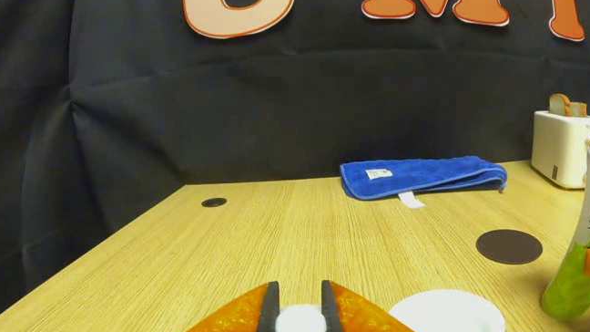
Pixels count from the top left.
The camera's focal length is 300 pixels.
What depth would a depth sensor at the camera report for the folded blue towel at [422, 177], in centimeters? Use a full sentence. The scene depth at the folded blue towel at [422, 177] is 56.8 cm.
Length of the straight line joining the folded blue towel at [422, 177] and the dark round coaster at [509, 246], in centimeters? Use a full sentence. distance from the folded blue towel at [422, 177] to the dark round coaster at [509, 246] is roughly 28.1 cm
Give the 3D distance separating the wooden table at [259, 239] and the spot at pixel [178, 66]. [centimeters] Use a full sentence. The segment joining the wooden table at [259, 239] and the spot at pixel [178, 66] has a length of 48.6 cm.
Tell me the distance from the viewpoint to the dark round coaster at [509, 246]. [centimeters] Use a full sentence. The camera is separated from the dark round coaster at [509, 246] by 30.6 cm.
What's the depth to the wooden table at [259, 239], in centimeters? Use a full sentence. Measured from the camera, the wooden table at [259, 239] is 45.1 cm away.
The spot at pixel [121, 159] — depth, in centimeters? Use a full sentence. Looking through the camera, the spot at pixel [121, 159] is about 66.7 cm away.
